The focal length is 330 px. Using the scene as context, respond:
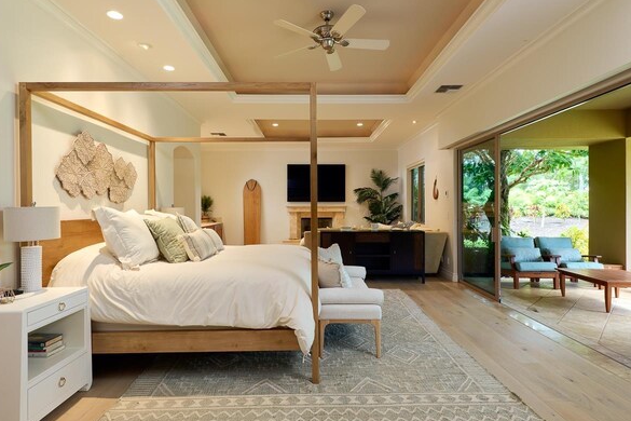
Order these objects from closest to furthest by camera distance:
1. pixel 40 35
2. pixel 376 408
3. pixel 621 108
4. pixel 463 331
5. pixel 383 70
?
pixel 376 408 < pixel 40 35 < pixel 463 331 < pixel 383 70 < pixel 621 108

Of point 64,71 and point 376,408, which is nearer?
point 376,408

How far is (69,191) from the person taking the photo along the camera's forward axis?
2.75m

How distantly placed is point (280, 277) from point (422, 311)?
230cm

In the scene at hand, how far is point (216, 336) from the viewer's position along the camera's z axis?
2.37 meters

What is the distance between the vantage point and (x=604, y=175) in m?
5.75

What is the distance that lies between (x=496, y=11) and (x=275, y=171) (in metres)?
6.84

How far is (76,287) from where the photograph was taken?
2.27 metres

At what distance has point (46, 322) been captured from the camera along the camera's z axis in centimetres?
192

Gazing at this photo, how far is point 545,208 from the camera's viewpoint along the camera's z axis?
26.4 ft

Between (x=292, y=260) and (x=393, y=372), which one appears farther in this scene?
(x=292, y=260)

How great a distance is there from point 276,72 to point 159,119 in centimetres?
170

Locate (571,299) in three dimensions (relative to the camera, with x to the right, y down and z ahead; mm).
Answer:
(3479, 1211, 4535)

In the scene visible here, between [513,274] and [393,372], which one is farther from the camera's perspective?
[513,274]

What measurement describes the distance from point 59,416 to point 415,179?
7502 mm

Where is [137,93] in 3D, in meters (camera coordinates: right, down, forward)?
(-2.05, -1.35, 3.79)

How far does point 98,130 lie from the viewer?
3.17 metres

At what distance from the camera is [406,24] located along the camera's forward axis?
337 cm

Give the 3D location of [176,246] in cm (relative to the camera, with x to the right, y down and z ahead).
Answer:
(-122, 32, 290)

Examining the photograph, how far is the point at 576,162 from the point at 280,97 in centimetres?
651

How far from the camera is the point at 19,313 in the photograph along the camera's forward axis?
1.74 m

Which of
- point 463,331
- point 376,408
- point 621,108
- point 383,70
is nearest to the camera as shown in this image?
point 376,408

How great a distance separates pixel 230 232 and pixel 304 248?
5.41 metres
